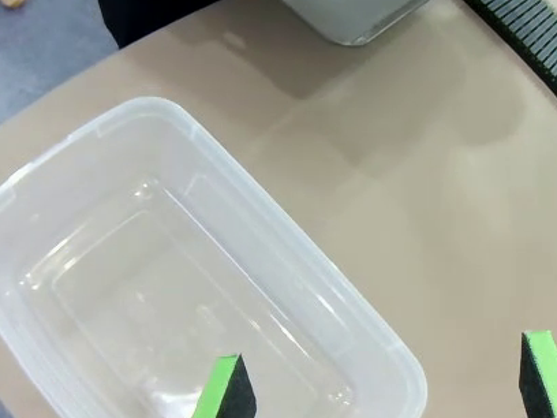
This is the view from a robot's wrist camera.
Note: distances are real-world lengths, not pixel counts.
**Question:** Tell me how far it is between point (x=104, y=74) and point (x=494, y=357). A rough figure will do.
**Answer:** 52 centimetres

**Question:** Tell me how far it is between point (x=90, y=234) and point (x=507, y=354). A rough figure will do.
**Answer:** 45 centimetres

**Question:** Tell me how far it is between point (x=284, y=156) and point (x=15, y=310). A rough figure will do.
**Answer:** 30 centimetres

**Question:** Check which of point (x=348, y=105) and point (x=90, y=234) is farther from the camera.
**Answer:** point (x=348, y=105)

**Question:** I'd like the distance from the camera to point (x=15, y=310). A rough figure will do.
**Answer:** 38 centimetres

**Question:** Give me the range from the camera to point (x=507, y=354). A rough figure will do.
**Answer:** 49 centimetres

